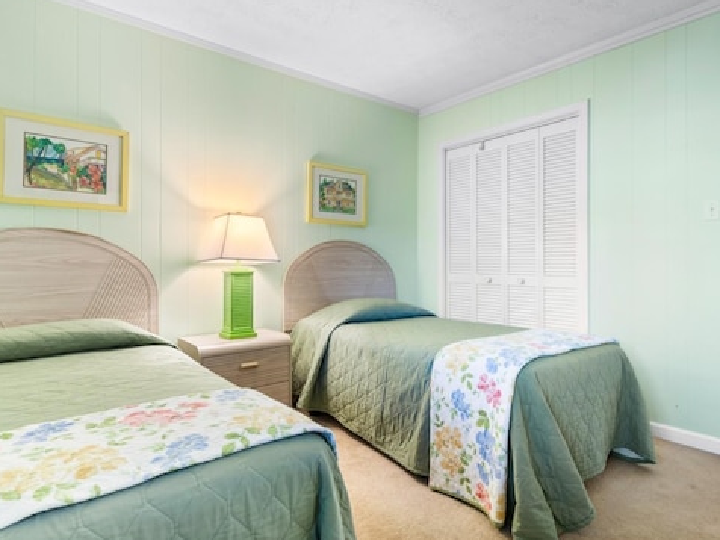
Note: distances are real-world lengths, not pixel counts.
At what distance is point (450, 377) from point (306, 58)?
7.63 ft

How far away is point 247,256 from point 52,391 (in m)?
1.33

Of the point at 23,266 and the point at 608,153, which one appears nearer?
the point at 23,266

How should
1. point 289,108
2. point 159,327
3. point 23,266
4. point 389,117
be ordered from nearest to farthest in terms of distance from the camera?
1. point 23,266
2. point 159,327
3. point 289,108
4. point 389,117

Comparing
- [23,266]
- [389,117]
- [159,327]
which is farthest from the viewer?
[389,117]

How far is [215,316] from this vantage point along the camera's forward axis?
2.95 metres

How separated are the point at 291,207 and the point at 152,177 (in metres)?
0.93

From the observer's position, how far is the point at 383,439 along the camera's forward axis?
7.69ft

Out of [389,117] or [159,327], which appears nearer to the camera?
[159,327]

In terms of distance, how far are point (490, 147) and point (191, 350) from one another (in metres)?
2.60

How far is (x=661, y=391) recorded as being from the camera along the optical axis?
8.36 ft

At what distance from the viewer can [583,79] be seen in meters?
2.86

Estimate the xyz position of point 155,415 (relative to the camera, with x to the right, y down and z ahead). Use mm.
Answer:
(-531, 376, 1218)

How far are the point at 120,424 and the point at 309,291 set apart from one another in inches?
86.0

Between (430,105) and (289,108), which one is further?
(430,105)

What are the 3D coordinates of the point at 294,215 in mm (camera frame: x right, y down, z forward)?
(-470, -398, 3286)

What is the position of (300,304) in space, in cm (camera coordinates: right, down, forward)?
(-42, 25, 328)

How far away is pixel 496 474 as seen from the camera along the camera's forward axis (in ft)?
5.67

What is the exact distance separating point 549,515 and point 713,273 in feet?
5.41

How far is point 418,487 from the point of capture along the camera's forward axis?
2087mm

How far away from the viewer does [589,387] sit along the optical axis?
2.00m

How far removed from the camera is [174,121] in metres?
2.76

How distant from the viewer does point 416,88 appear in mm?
3559
